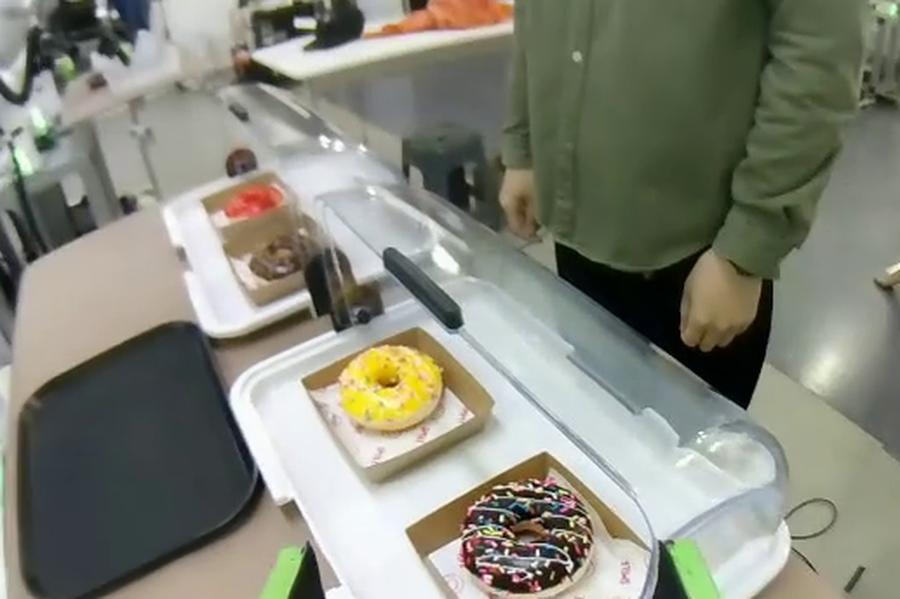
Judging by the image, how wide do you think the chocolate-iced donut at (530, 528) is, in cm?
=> 9.1 centimeters
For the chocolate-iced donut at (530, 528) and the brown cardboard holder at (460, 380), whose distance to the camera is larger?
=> the brown cardboard holder
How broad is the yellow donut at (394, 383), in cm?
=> 8.9 centimeters
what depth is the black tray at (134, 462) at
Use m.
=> 0.534 meters
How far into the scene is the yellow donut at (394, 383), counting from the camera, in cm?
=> 56.9 centimeters
